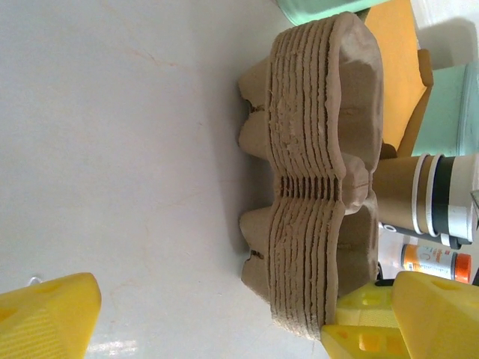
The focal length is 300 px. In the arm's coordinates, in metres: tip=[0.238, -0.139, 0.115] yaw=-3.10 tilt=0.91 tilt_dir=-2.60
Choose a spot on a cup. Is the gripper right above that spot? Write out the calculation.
Cup: at (430, 198)
Where the gripper would land: (107, 237)
Error right in the image ≈ 0.255 m
Error up in the image ≈ 0.002 m
Image right, in the arm's axes = (cos(yaw), sin(yaw)) = (cos(-3.10), sin(-3.10)) = (-0.999, -0.042)
Image up, in the arm's axes = (-sin(yaw), cos(yaw)) = (0.042, -0.999)
Move = error right × image right + error up × image up = 0.255 × (-0.999, -0.042) + 0.002 × (0.042, -0.999) = (-0.255, -0.013) m
Target = tip + move = (0.238, -0.139) + (-0.255, -0.013) = (-0.017, -0.152) m
Length of the move = √((-0.255)² + (-0.013)²) = 0.255 m
Lined up (within 0.02 m)? 0.255 ≥ 0.02, so no
